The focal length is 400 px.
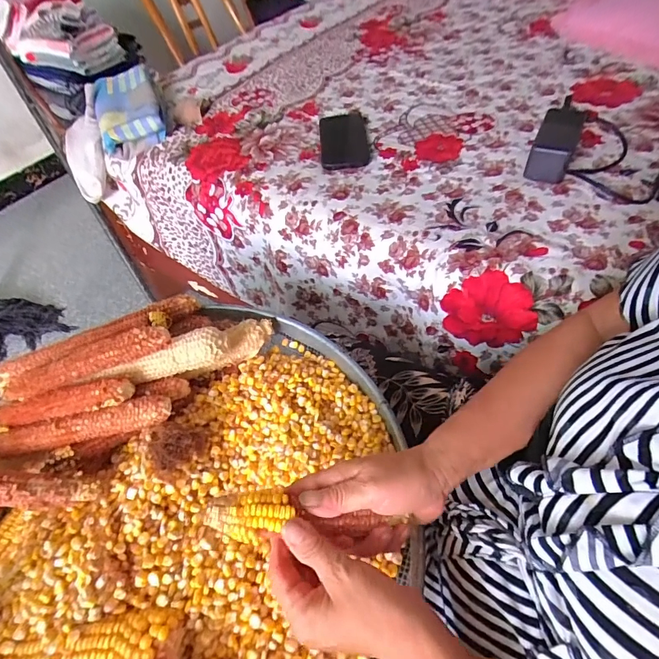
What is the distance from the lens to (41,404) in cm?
41.2

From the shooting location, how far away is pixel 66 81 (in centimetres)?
106.6

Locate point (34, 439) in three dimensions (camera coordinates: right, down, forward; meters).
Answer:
(-0.302, 0.113, 0.406)

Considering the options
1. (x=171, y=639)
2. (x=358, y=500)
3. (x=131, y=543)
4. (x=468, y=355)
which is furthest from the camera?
(x=468, y=355)

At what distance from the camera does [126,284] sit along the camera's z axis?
117.2cm

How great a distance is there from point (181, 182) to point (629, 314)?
2.090 feet

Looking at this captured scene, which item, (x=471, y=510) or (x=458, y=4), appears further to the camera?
(x=458, y=4)

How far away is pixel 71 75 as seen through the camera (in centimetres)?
106.0

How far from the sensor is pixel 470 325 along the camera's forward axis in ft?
1.667

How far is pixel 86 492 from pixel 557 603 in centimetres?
40.8

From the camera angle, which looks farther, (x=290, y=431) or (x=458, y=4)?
(x=458, y=4)

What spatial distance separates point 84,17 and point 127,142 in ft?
2.291

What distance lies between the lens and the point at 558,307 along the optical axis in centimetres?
43.6

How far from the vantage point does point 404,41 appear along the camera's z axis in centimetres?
90.0

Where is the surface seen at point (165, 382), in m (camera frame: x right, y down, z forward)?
(-0.186, 0.060, 0.449)

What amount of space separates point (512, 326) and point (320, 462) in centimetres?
27.1

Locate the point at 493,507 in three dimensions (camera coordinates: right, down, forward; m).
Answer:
(0.127, 0.137, 0.306)

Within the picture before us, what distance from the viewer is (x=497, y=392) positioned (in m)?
0.339

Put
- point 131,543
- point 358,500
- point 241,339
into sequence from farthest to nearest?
1. point 241,339
2. point 131,543
3. point 358,500

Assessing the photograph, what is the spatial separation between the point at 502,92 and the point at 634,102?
20.5 cm

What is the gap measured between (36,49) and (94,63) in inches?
5.45

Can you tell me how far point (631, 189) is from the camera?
529 mm

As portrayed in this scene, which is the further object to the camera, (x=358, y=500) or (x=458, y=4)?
(x=458, y=4)
